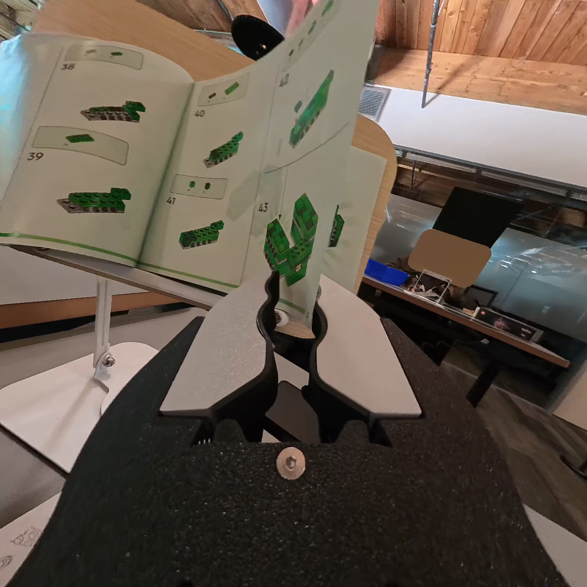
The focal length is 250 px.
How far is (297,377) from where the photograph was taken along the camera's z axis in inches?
17.66

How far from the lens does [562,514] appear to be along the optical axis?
1.43 metres

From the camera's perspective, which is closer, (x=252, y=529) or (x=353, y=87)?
(x=252, y=529)

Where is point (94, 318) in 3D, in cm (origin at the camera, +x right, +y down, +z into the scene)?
(-32.4, 4.1, 40.0)

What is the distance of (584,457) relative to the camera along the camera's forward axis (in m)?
2.21

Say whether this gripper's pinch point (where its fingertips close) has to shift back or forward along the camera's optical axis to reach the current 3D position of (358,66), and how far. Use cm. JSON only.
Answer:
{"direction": "back", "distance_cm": 5.1}

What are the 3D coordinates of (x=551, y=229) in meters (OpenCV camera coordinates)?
(2.991, -0.739, 2.856)

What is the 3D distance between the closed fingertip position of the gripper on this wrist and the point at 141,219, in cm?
13.6

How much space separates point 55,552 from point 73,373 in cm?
32.6

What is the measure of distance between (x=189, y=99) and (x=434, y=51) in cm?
424.0

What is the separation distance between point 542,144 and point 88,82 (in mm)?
4129

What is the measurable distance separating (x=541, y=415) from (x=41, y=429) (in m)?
4.20

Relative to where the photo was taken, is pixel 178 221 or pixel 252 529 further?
pixel 178 221

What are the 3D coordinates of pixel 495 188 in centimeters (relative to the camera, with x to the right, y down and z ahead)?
(250.4, -130.0, 305.8)

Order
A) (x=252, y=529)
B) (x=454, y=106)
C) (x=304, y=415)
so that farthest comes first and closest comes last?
(x=454, y=106) > (x=304, y=415) > (x=252, y=529)

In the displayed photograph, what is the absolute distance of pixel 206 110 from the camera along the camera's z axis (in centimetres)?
21.4

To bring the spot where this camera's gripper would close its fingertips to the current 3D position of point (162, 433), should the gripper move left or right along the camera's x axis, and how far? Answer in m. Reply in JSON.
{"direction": "left", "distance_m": 0.031}

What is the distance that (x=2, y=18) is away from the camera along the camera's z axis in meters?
4.45

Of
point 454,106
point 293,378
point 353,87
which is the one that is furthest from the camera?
point 454,106

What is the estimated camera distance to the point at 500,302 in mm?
3089

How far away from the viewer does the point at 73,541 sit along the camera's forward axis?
4.2cm

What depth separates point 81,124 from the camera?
0.552 ft

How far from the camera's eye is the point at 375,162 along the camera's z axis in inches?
10.00

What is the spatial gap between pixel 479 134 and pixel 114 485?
4.12 metres

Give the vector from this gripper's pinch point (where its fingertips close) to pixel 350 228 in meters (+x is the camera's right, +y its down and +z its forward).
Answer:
(0.057, -0.055, 0.106)

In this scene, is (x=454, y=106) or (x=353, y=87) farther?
(x=454, y=106)

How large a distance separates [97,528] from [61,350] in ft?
1.24
